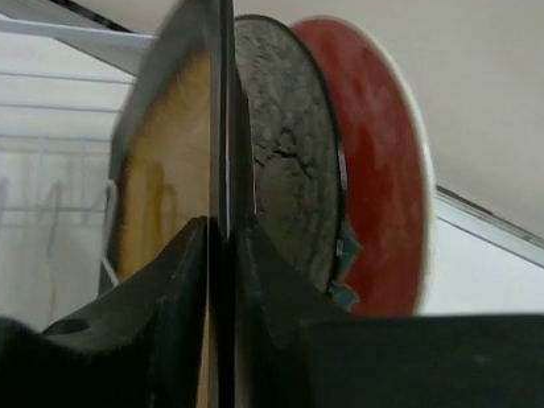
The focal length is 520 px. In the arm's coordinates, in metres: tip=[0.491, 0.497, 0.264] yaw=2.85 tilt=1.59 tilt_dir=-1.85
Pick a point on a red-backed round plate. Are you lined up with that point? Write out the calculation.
Red-backed round plate: at (387, 229)
Where the gripper would land, going straight down: (223, 227)
Error right in the image ≈ 0.068 m
Error up in the image ≈ 0.024 m
Image right, in the arm's axes = (cos(yaw), sin(yaw)) = (cos(2.85), sin(2.85)) = (-0.958, 0.287)
Image up, in the arm's axes = (-sin(yaw), cos(yaw)) = (-0.287, -0.958)
Move = error right × image right + error up × image up = 0.068 × (-0.958, 0.287) + 0.024 × (-0.287, -0.958) = (-0.072, -0.003) m
New position = tip + move = (0.491, 0.497) + (-0.072, -0.003) = (0.419, 0.494) m
Distance to move = √((-0.072)² + (-0.003)²) = 0.072 m
Lined up (within 0.02 m)? 0.072 ≥ 0.02, so no
